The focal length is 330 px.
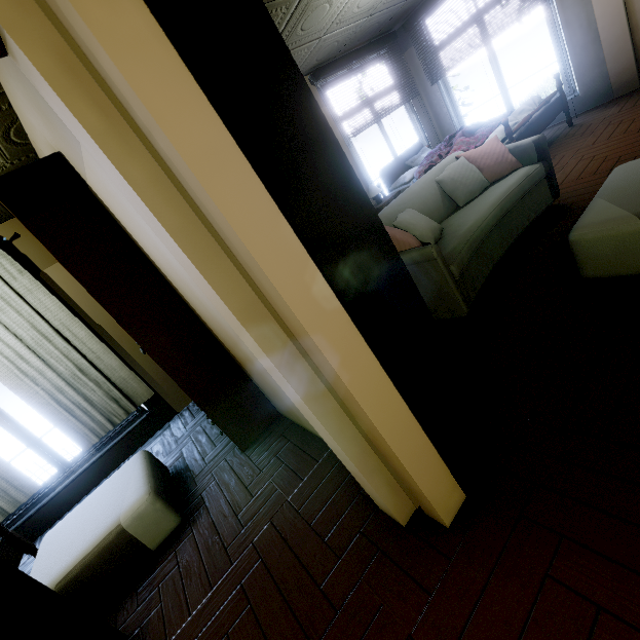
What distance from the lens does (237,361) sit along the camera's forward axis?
2593 millimetres

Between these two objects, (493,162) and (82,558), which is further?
(493,162)

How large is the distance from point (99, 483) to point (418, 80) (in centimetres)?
853

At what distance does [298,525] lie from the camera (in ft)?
5.92

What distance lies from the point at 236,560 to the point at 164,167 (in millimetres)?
2000

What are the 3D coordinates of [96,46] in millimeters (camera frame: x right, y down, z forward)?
(-502, -613, 744)

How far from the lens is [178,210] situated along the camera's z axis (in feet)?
3.19

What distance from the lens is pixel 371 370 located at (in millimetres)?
1130

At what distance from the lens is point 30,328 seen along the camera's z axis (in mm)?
3477

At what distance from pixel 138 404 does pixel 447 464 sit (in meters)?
3.80

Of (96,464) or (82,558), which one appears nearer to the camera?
(82,558)

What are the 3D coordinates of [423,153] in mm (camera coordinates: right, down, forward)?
(1997, -3193, 6291)

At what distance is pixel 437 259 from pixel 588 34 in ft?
17.4

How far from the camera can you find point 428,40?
5.83 m

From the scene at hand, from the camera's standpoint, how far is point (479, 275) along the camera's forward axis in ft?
8.46

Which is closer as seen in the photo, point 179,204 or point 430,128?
point 179,204

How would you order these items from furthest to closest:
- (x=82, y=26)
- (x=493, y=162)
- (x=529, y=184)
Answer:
(x=493, y=162)
(x=529, y=184)
(x=82, y=26)

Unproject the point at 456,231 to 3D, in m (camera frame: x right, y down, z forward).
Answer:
(1.11, -0.72, 2.66)

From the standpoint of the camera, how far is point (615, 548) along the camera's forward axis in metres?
1.03

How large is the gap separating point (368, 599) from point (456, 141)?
562 cm

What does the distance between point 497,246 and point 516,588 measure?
2411 millimetres

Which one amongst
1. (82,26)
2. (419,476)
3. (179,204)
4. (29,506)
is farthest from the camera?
(29,506)

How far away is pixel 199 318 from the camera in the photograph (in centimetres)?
252
